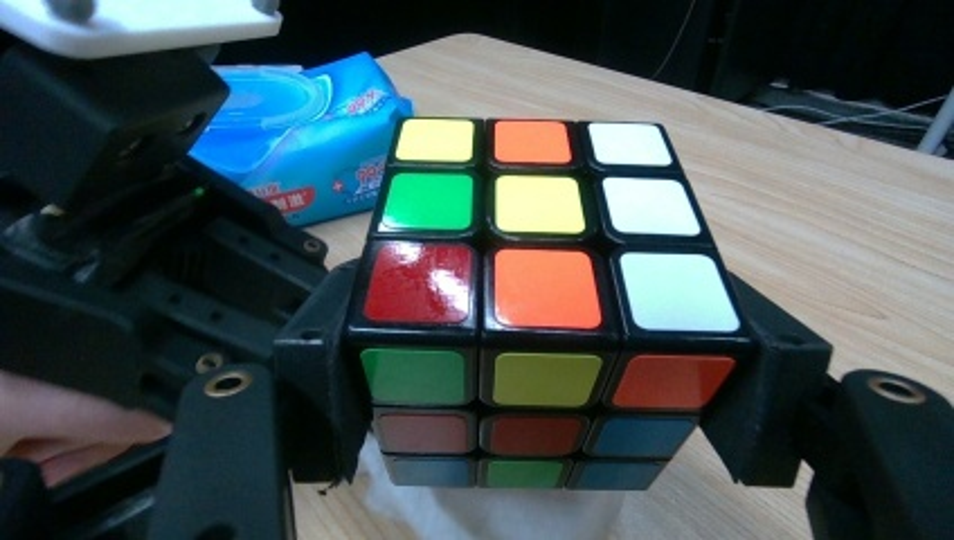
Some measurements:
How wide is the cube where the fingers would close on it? roughly 5.8 centimeters
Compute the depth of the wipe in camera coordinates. Depth: 13.8 centimeters.
